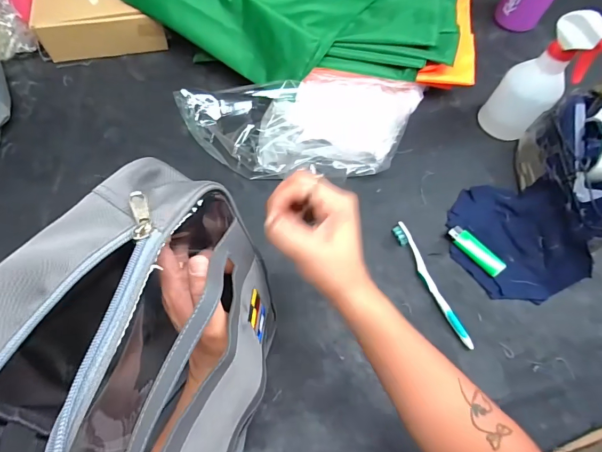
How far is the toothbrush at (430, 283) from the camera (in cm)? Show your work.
Edge pixels: (395, 224), (473, 350)
Physical size parallel to the image plane: about 19.4 cm
Apparent size = sqrt((473 - 395)^2 + (350 - 224)^2) = 148 px
Focal length: about 370 px
Distance = focal length * physical size / apparent size = 370 * 19.4 / 148 = 48.5 cm
